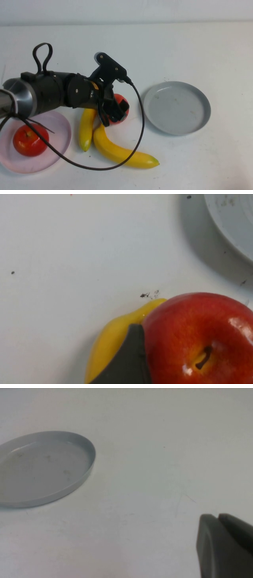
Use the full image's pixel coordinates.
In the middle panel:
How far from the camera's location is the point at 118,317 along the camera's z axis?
199 mm

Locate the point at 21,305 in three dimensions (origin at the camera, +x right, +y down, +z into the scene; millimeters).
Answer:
(-93, 12, 217)

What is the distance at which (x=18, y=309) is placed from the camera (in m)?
0.217

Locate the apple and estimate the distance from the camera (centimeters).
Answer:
[197,340], 11.3 centimeters

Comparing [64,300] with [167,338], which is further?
[64,300]

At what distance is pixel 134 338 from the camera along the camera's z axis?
0.095 metres

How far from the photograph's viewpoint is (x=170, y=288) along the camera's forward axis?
0.200 meters

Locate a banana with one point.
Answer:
(113, 340)

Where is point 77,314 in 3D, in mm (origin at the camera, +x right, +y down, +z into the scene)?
(-42, 20, 207)

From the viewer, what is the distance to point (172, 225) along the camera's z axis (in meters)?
0.215

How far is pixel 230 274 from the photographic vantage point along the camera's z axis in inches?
7.68

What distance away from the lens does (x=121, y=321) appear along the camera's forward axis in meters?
0.171

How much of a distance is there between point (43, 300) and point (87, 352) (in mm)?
63

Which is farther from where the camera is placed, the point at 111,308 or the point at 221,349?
the point at 111,308

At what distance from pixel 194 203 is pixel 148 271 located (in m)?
0.076

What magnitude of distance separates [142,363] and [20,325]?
0.511 feet

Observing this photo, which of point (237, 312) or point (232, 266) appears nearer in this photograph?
point (237, 312)

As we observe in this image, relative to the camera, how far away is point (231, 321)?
11.3cm

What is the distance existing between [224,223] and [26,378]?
0.212 metres
